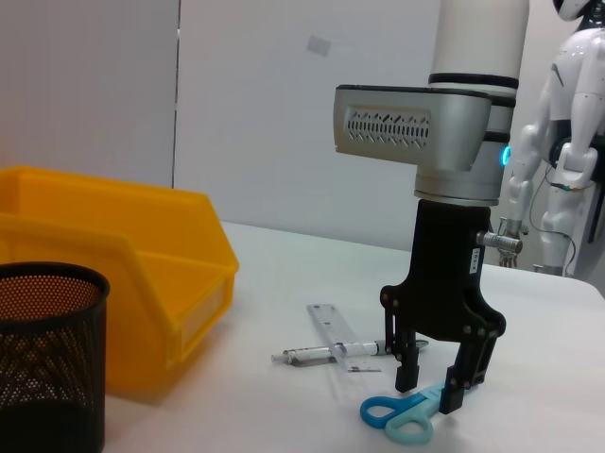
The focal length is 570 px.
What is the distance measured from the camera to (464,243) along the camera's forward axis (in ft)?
1.150

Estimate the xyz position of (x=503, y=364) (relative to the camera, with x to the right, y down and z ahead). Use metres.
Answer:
(0.182, 0.120, 0.510)

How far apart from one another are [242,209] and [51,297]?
1.643ft

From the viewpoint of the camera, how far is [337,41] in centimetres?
76.4

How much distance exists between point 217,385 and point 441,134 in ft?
0.823

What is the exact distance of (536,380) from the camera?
0.490 meters

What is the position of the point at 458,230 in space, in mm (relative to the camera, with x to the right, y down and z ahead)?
(98, 1, 350)

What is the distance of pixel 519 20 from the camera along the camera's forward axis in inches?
12.68

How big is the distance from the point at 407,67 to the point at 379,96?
0.461 meters

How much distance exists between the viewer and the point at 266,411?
16.01 inches

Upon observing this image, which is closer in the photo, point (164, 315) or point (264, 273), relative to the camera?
point (164, 315)

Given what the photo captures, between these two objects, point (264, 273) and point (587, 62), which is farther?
point (587, 62)

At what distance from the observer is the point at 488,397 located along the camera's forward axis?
0.455 metres

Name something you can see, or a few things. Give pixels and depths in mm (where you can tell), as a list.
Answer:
- pen [312, 355]: 474 mm
- clear ruler [330, 328]
- blades [427, 391]: 441 mm
- holder [47, 362]: 297 mm

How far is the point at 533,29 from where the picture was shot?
2238 mm

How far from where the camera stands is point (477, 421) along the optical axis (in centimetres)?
42.3

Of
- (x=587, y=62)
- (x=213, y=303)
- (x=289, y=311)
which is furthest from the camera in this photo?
(x=587, y=62)

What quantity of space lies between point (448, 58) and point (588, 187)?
5.176 feet
